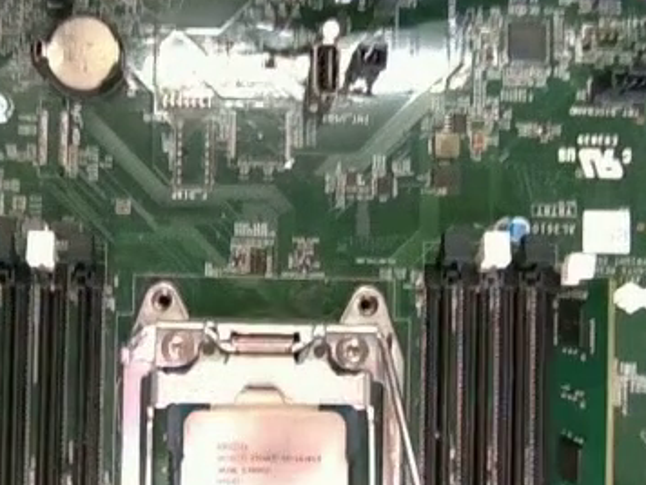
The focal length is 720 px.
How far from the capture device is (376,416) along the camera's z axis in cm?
19.6

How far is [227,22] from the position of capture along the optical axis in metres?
0.203

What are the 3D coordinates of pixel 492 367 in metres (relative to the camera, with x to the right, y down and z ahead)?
(0.045, 0.034, 0.200)

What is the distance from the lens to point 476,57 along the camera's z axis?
0.211 meters

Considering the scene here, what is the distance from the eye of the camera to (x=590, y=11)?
21.7 centimetres

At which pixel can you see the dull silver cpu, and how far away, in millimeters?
[262, 473], 185 millimeters

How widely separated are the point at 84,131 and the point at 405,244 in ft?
0.310

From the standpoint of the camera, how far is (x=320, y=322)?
19.7 cm

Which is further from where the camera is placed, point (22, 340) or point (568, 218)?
point (568, 218)

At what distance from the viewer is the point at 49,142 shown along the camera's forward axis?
0.193m

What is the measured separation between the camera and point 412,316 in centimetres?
20.2

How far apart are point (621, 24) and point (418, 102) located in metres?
0.062

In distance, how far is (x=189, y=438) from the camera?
0.183m

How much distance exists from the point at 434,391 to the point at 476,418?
0.044ft

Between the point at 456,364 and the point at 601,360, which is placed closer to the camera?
the point at 601,360

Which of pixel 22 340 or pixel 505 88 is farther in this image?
pixel 505 88

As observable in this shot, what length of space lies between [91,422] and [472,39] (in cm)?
15.0

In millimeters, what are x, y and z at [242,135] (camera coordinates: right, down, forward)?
(-23, -30, 201)
